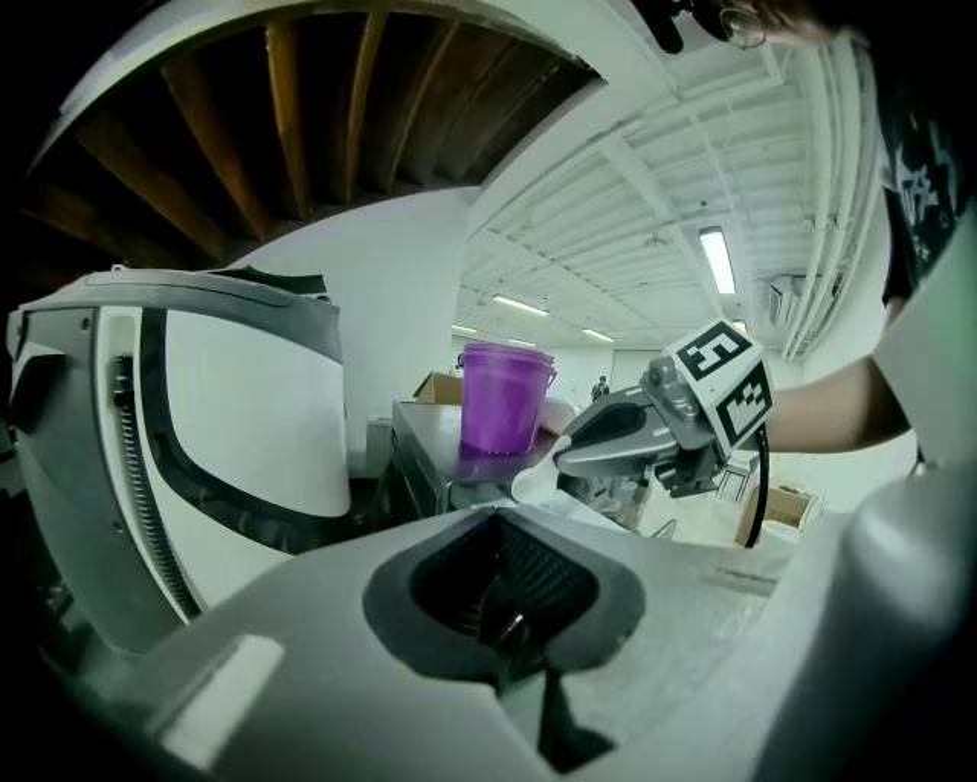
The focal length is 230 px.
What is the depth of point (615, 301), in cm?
346.8
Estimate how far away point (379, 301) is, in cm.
139.9
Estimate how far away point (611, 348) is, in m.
5.861
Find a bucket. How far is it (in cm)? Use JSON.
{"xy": [506, 396], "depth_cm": 34.5}
